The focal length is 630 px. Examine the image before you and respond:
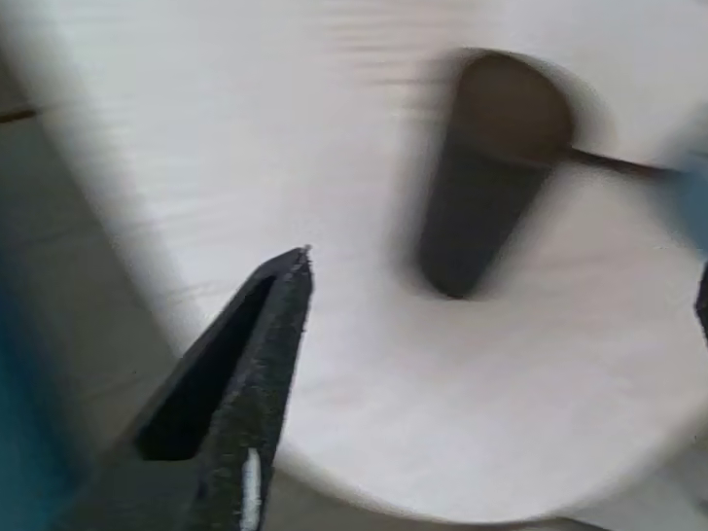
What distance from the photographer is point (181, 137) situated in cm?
40.4

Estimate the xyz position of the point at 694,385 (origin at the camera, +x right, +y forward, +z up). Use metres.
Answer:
(0.198, 0.344, -0.070)

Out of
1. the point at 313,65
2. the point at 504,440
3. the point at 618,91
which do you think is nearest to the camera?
the point at 504,440

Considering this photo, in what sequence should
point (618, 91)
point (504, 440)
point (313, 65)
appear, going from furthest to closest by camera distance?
point (313, 65) > point (618, 91) > point (504, 440)

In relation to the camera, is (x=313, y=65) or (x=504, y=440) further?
(x=313, y=65)

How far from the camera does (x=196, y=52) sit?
0.456 meters

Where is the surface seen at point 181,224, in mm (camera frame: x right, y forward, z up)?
(-91, 364, 22)

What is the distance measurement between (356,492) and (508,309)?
0.139 metres

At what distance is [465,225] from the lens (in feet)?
0.987

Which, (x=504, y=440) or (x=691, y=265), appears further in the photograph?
(x=691, y=265)

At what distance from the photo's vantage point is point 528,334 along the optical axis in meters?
0.353

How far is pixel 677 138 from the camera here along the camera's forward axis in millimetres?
401

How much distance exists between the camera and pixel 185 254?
35.3 cm

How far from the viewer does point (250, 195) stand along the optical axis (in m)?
0.384

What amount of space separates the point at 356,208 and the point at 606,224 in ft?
0.557

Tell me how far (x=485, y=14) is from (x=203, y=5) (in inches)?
9.06

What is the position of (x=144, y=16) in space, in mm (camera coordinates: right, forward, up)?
(-141, 469, 171)

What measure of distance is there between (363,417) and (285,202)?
140 millimetres

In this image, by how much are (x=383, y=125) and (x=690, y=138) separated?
0.680 ft

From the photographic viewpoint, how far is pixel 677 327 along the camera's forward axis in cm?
36.9

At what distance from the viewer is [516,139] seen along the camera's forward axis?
28.0 centimetres

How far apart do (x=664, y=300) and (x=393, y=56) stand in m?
0.267
